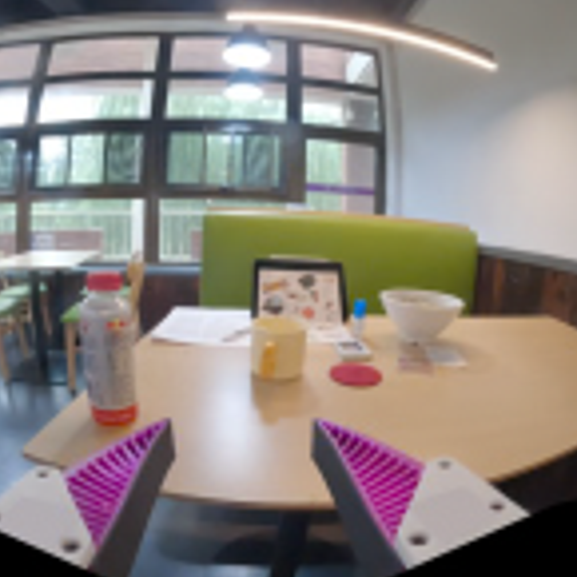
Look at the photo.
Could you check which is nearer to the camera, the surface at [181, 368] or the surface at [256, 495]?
The surface at [256, 495].
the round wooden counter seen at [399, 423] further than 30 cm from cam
Yes.
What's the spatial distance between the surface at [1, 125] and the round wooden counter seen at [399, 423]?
370.4 cm.
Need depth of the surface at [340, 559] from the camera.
79.7 cm.
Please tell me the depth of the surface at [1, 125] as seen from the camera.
212.5 cm.
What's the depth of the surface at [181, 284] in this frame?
290.5 cm.
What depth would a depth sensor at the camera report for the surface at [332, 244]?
146.5 cm.
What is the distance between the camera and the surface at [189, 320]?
85.5 cm.
